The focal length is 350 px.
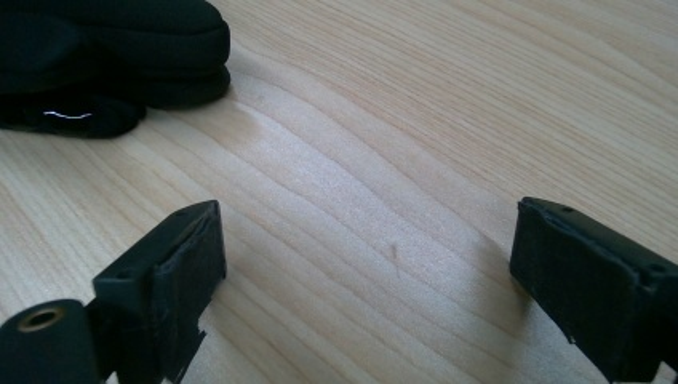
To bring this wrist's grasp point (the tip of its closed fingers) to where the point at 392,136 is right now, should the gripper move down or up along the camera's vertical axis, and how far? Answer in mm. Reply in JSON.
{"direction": "up", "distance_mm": 26}

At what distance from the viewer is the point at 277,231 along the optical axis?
0.105 meters

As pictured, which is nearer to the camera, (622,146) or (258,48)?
(622,146)

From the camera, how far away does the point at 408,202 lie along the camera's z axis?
0.362 ft

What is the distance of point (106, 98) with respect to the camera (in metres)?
0.118

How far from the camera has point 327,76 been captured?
137mm

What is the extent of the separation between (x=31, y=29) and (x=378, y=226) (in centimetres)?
11.9

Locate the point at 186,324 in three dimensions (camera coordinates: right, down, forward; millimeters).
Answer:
(-29, 25, 66)

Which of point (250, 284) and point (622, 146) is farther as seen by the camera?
point (622, 146)

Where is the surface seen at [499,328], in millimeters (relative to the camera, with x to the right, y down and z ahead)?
(43, 37, 92)

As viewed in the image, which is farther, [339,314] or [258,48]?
[258,48]

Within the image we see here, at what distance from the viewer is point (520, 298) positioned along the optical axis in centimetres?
9.6

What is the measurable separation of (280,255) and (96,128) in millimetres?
79

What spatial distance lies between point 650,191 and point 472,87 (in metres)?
0.068

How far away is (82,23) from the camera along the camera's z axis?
0.107 metres

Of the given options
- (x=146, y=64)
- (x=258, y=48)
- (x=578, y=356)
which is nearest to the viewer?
(x=578, y=356)

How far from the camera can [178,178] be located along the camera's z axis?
0.114 metres

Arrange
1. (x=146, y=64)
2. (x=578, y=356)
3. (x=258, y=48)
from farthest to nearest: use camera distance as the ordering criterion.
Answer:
1. (x=258, y=48)
2. (x=146, y=64)
3. (x=578, y=356)

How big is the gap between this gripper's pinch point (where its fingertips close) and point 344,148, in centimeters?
2.4

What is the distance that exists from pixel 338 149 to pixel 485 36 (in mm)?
88

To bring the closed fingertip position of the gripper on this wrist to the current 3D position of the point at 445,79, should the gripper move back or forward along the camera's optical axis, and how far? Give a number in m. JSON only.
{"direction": "forward", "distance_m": 0.024}

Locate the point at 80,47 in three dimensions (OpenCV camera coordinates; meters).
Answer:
(-0.079, -0.044, 0.106)

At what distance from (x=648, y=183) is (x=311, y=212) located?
112 mm

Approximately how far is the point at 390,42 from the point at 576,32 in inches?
3.24

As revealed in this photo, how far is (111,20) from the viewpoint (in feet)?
0.352

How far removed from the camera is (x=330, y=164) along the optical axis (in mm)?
117

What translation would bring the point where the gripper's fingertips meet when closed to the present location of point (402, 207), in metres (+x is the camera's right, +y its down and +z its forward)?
(0.011, -0.002, -0.003)
